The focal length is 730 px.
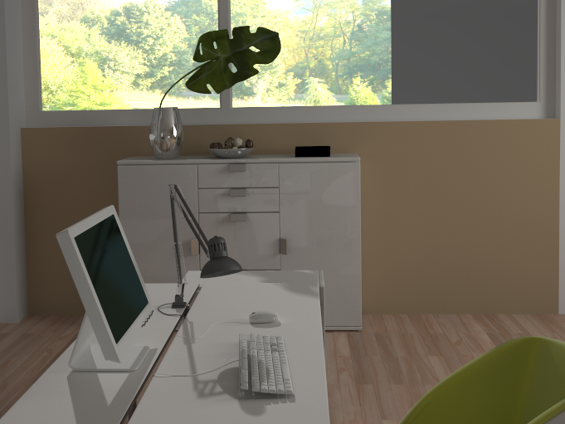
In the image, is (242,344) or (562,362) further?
(242,344)

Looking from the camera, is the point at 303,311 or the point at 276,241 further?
the point at 276,241

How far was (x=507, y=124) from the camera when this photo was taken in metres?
4.82

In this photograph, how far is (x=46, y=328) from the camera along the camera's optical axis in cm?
481

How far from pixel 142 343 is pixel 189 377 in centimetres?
35

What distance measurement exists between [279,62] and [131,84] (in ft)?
3.38

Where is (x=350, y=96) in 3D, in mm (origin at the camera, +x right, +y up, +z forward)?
(462, 785, 4933)

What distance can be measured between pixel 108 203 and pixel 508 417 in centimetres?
350

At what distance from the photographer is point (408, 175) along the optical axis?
16.1 feet

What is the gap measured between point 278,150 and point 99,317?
305 centimetres

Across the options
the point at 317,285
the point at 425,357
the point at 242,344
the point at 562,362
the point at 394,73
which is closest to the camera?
the point at 562,362

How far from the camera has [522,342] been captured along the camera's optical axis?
2.02 meters

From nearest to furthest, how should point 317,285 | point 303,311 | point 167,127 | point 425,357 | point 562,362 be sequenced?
point 562,362
point 303,311
point 317,285
point 425,357
point 167,127

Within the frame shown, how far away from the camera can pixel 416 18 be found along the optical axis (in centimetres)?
484

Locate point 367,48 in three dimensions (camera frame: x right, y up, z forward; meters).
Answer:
(0.58, 1.10, 4.88)

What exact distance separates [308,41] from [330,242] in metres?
1.38

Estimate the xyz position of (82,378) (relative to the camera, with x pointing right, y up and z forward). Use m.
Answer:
(-0.56, -0.46, 2.06)

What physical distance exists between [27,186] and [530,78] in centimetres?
349

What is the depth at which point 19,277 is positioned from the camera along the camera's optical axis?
195 inches

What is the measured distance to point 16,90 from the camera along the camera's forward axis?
4.83m

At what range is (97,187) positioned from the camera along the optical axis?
16.3ft

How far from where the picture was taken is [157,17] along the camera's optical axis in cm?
489
